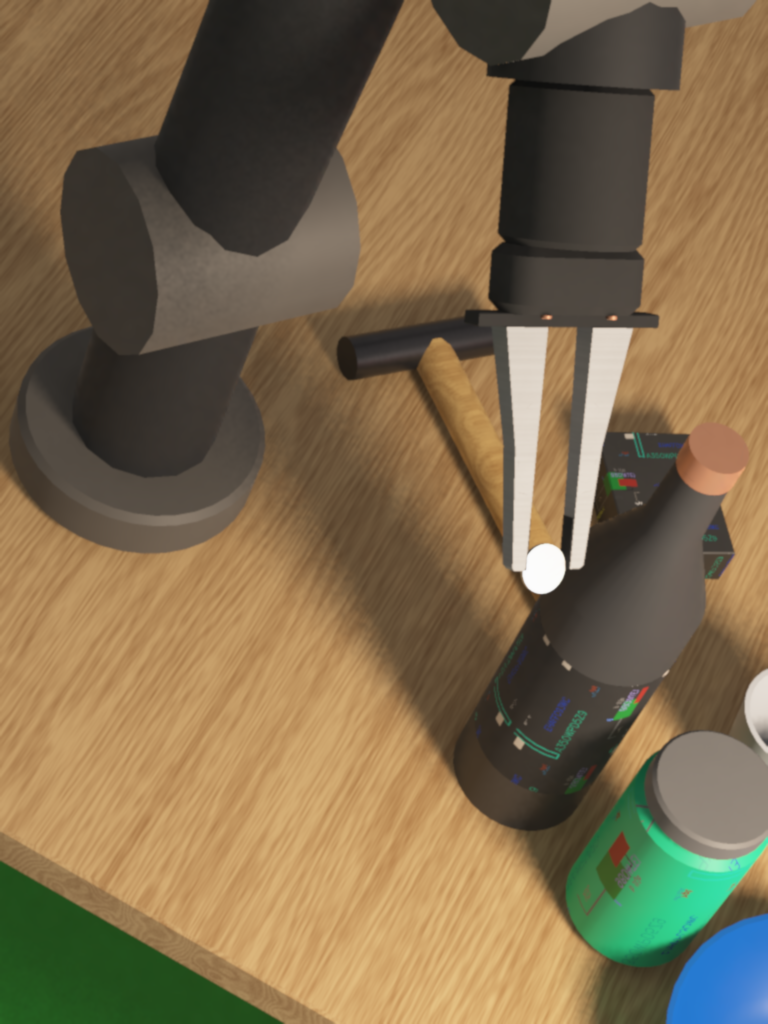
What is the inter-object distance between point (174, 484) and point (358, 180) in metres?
0.313

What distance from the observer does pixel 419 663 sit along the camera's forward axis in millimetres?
1563

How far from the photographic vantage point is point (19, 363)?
1.608 meters

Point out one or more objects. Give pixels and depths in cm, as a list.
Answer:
- coin [543,568]: 123.8 cm
- jar [671,849]: 139.7 cm

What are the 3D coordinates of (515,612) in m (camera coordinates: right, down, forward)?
(0.075, 0.058, 1.603)

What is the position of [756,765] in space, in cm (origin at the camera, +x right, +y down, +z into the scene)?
(18.9, 12.9, 141.9)

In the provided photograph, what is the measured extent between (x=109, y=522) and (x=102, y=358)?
9.4cm

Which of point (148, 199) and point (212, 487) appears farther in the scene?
point (212, 487)

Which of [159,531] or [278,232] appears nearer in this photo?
[278,232]

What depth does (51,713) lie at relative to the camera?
1.478m

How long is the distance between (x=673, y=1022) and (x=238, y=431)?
1.353ft

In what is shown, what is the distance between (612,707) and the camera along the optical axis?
1.419m

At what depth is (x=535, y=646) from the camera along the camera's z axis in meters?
1.420

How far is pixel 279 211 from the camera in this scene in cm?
136.9

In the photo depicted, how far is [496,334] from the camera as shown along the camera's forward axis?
120.7cm

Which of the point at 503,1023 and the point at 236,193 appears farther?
the point at 503,1023

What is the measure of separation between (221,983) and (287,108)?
1.494 feet

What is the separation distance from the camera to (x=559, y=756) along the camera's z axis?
1.456m
